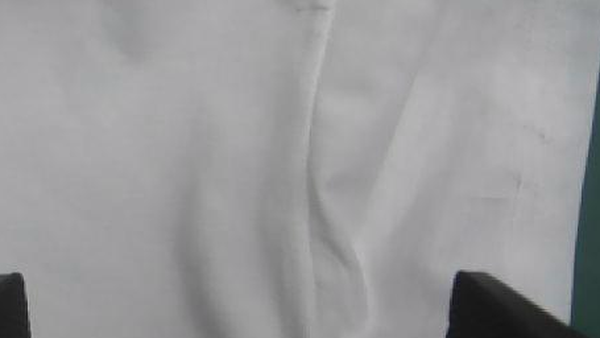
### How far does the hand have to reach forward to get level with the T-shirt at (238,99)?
~103 mm

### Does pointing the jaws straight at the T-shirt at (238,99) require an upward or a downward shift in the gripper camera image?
up

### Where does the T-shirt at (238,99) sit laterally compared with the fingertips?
2 mm to the right

